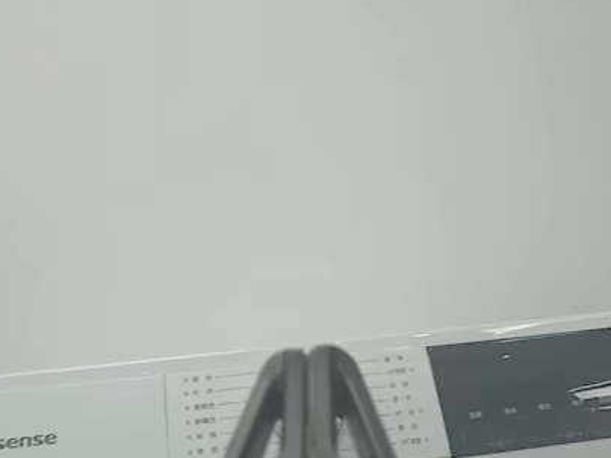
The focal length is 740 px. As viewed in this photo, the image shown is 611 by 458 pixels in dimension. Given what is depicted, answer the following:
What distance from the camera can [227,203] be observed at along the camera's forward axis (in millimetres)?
1181

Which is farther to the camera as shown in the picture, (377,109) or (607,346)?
(377,109)

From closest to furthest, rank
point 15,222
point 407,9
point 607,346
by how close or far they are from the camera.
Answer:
point 607,346 → point 15,222 → point 407,9

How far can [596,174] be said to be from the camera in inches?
49.15

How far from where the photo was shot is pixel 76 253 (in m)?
1.138

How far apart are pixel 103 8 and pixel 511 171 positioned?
2.370 ft

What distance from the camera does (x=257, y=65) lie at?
4.159 feet

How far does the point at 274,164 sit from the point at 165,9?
0.324 m

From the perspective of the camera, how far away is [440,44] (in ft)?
4.286

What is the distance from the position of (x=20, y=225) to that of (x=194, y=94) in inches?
13.41

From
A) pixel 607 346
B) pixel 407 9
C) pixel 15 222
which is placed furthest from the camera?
pixel 407 9

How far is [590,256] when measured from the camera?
119.9 centimetres

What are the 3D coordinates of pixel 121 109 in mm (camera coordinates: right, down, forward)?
(-292, -186, 1223)

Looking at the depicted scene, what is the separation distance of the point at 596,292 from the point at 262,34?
0.693 m

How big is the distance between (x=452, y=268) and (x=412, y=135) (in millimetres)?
235

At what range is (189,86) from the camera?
124.5 cm

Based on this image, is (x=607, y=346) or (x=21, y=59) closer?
(x=607, y=346)

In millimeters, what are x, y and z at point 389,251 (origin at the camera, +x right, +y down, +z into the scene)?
(129, 37, 1175)

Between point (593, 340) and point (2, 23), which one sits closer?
point (593, 340)

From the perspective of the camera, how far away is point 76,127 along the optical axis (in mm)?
1208

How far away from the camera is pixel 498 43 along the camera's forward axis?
4.318ft

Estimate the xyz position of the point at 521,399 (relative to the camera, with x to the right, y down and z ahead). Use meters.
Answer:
(0.156, 0.125, 0.527)

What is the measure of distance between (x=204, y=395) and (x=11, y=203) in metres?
0.754
